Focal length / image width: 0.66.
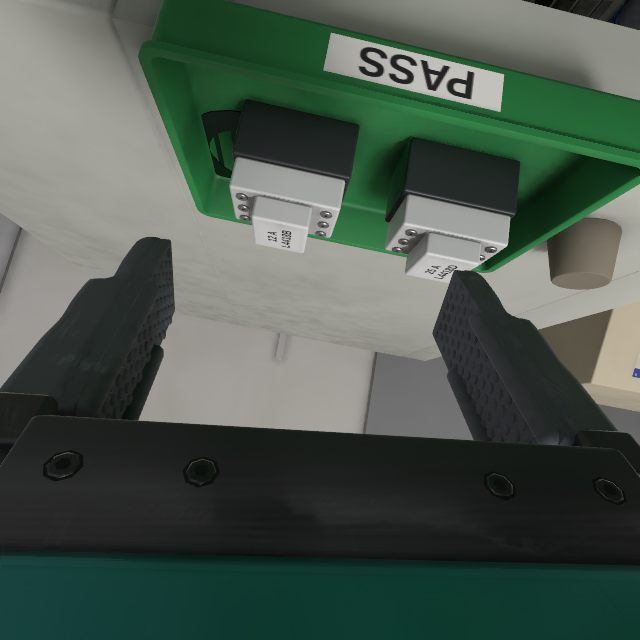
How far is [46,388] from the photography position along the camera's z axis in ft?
0.26

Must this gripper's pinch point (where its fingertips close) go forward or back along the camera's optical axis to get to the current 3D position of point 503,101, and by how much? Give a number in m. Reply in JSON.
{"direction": "forward", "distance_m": 0.065}

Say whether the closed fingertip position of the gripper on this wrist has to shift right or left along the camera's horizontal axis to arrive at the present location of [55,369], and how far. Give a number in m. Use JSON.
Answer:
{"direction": "left", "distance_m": 0.049}

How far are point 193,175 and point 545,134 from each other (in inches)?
9.02

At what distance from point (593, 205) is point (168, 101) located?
0.837ft

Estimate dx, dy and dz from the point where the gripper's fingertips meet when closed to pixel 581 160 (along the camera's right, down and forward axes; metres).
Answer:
(0.170, -0.092, 0.125)

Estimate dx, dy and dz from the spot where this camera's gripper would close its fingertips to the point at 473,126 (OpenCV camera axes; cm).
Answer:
(7.8, -8.5, 6.0)

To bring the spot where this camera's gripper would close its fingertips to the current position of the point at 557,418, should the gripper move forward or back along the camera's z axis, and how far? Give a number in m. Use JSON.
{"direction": "back", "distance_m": 0.059}

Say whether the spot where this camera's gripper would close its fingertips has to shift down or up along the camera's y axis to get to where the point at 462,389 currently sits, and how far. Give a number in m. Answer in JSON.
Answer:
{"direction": "down", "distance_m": 0.032}

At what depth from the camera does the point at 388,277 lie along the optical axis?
1.899 ft

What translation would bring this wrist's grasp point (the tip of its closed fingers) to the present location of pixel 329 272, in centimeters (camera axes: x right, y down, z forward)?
(1.6, -5.5, 44.9)

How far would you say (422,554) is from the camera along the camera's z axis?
0.177 feet

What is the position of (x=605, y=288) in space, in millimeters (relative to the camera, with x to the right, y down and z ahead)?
(319, -35, 486)

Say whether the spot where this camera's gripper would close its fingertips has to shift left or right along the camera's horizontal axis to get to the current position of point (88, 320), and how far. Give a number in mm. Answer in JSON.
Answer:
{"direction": "left", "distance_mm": 50}

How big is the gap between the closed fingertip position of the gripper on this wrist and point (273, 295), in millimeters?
640

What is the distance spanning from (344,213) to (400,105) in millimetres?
182

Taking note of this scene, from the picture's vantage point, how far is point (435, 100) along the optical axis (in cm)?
21.4

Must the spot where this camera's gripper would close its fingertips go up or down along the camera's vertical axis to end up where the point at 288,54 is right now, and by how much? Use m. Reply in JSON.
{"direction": "up", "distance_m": 0.118}

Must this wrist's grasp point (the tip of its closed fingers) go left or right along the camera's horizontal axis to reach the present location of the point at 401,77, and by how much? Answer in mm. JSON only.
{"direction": "right", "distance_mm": 43}

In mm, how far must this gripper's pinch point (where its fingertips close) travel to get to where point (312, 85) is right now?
113
